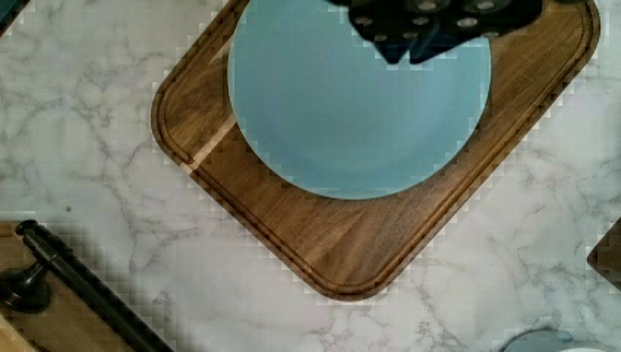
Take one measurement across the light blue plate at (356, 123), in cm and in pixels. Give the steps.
Physical size ≈ 24.5 cm
Opposite edges: (229, 74), (471, 134)
Size in the image = √((471 - 229)² + (134 - 74)²) = 249 px
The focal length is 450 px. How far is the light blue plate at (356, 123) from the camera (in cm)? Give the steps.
Depth = focal length × physical size / size in the image = 450 × 24.5 / 249 = 44.3 cm
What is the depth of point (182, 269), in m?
0.49
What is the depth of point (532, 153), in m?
0.45
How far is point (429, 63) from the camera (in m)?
0.44
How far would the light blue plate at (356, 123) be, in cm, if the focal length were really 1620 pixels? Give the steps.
Depth = focal length × physical size / size in the image = 1620 × 24.5 / 249 = 159.4 cm
